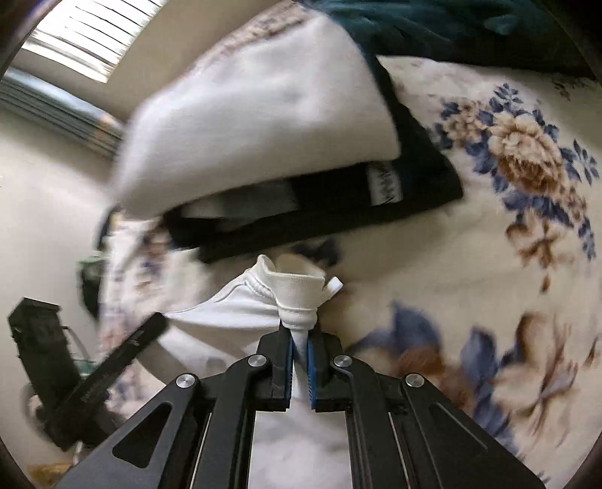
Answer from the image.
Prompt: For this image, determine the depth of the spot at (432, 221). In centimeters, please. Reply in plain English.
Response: In camera coordinates, the spot at (432, 221) has a depth of 12.7 cm.

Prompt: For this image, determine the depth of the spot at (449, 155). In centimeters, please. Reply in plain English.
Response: In camera coordinates, the spot at (449, 155) has a depth of 12.5 cm.

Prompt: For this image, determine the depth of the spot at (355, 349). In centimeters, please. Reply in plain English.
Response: In camera coordinates, the spot at (355, 349) has a depth of 13.4 cm.

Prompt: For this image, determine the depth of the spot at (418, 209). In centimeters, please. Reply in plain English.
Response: In camera coordinates, the spot at (418, 209) has a depth of 13.1 cm.

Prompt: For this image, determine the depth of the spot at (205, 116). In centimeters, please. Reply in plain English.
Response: In camera coordinates, the spot at (205, 116) has a depth of 9.0 cm.

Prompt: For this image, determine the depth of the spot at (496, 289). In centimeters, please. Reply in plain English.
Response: In camera coordinates, the spot at (496, 289) has a depth of 9.8 cm.

